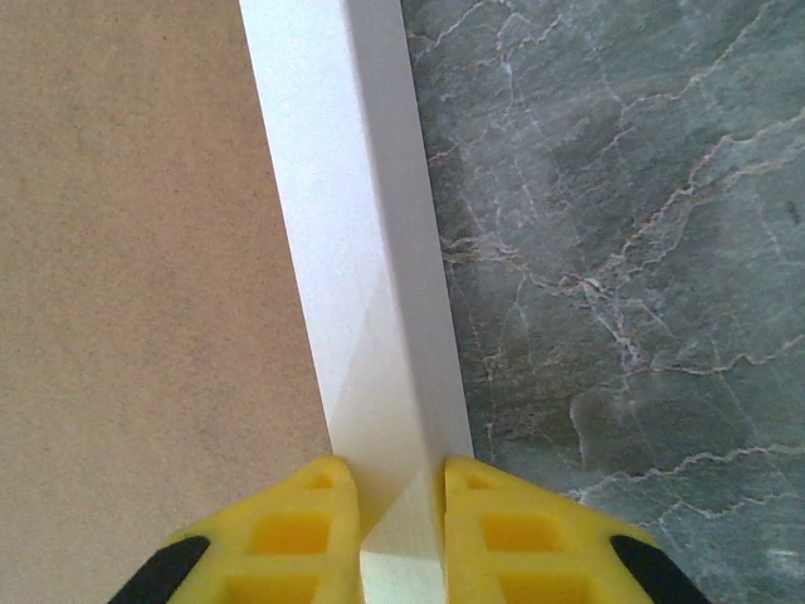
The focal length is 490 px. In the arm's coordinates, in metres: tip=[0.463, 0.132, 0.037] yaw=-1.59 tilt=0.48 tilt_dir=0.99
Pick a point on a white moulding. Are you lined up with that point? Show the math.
White moulding: pixel (331, 66)
Spot straight below the gripper: (409, 482)
Gap right in the picture ≈ -0.010 m
Gap up in the picture ≈ 0.073 m
Picture right, in the arm's axes = (cos(yaw), sin(yaw)) = (cos(-1.59), sin(-1.59)) = (-0.019, -1.000)
Picture up, in the arm's axes = (-sin(yaw), cos(yaw)) = (1.000, -0.019)
Move = gap right * picture right + gap up * picture up = -0.010 * (-0.019, -1.000) + 0.073 * (1.000, -0.019) = (0.073, 0.009) m
Target = tip + move = (0.463, 0.132) + (0.073, 0.009) = (0.536, 0.141) m
Distance to move = sqrt(0.073^2 + 0.009^2) = 0.074 m
Lined up (within 0.02 m)? 0.074 >= 0.02, so no
